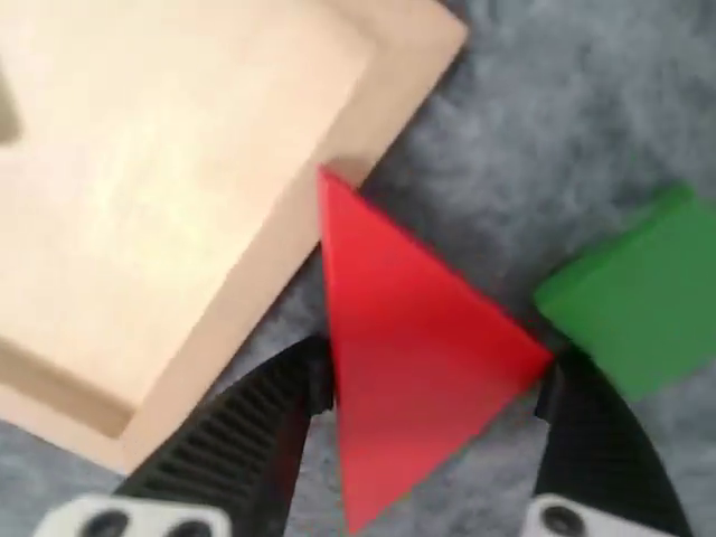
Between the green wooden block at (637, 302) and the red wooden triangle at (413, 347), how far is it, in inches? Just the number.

1.9

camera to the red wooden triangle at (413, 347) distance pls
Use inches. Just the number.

4.1

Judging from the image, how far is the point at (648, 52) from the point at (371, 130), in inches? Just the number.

2.1

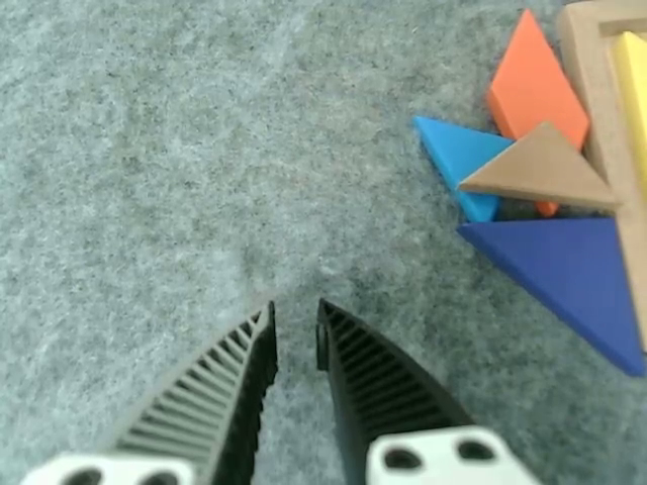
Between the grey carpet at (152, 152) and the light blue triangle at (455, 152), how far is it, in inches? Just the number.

4.3

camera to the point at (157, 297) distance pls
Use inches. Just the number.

6.1

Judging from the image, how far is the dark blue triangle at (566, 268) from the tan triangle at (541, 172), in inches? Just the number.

1.2

